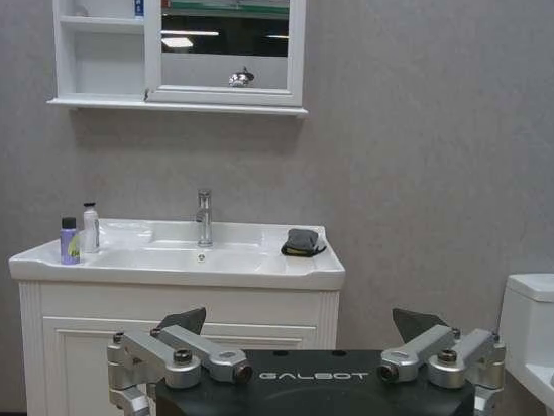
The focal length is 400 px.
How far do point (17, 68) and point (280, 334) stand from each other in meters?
1.205

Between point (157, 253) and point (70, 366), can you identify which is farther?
point (157, 253)

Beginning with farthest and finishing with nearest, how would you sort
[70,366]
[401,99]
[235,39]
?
[401,99]
[235,39]
[70,366]

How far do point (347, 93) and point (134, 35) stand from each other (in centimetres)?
71.6

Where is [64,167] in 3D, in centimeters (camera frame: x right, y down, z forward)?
(-72.3, -13.9, 134.6)

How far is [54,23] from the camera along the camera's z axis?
1196 millimetres

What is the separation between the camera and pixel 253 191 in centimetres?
135.9

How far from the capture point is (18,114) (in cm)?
132.7

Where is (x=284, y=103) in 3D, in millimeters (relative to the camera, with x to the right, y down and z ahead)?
(22, -318, 1216)

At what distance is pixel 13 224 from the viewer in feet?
4.503

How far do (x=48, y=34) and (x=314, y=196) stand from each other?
1.012 m

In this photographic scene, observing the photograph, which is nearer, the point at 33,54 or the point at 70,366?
the point at 70,366

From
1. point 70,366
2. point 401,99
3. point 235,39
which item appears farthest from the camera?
point 401,99

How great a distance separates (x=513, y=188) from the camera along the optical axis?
1363mm

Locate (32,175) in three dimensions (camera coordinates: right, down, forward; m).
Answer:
(-0.833, -0.112, 1.351)

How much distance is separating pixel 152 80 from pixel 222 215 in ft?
1.575

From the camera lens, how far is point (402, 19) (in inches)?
51.03

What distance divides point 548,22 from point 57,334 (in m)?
1.729

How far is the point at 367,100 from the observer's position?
132.6cm

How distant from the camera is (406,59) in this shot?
1.312 metres

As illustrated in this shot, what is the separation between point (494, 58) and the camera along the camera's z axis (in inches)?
51.76

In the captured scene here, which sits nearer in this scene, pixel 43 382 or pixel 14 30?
pixel 43 382

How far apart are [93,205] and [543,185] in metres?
1.483
